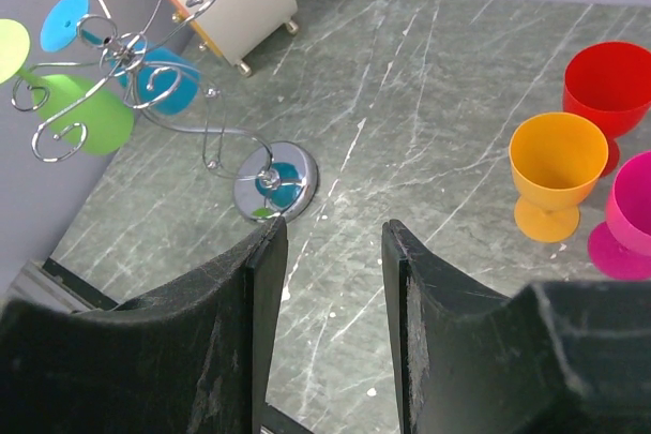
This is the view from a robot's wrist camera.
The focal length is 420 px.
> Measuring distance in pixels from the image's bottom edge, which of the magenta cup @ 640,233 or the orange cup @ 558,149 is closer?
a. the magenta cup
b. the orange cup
a
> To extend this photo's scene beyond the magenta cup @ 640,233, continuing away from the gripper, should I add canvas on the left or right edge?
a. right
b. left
a
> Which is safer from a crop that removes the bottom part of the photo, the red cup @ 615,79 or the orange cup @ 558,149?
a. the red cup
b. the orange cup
a
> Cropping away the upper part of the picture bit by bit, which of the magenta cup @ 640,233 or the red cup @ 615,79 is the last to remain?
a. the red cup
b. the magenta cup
b
